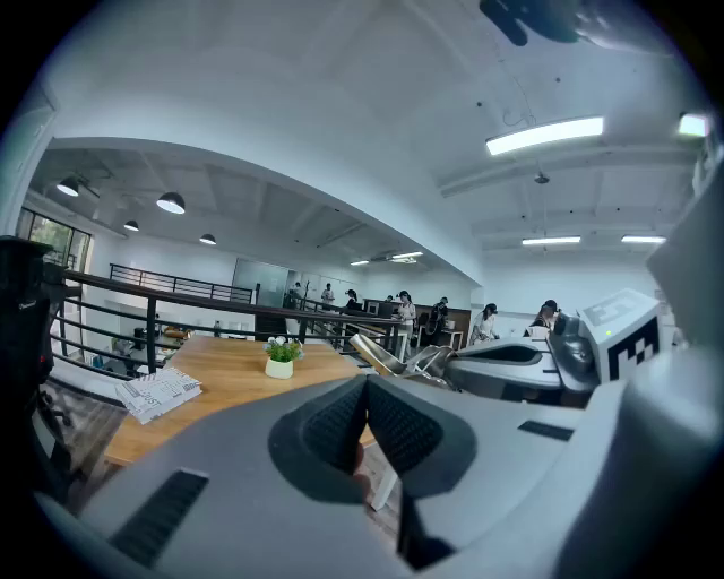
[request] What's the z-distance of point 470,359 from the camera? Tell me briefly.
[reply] In this image, the depth of point 470,359 is roughly 6 in.
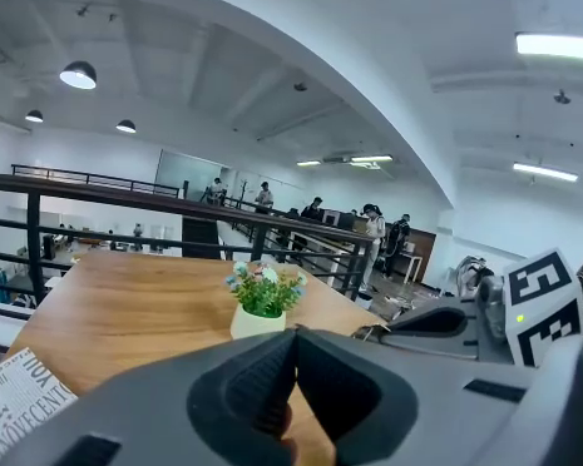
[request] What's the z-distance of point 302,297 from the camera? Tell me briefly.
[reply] In this image, the depth of point 302,297 is roughly 27 in.
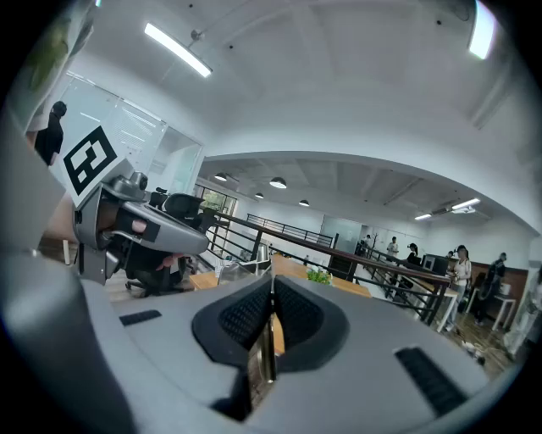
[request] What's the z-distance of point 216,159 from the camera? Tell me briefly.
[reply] In this image, the depth of point 216,159 is roughly 111 in.
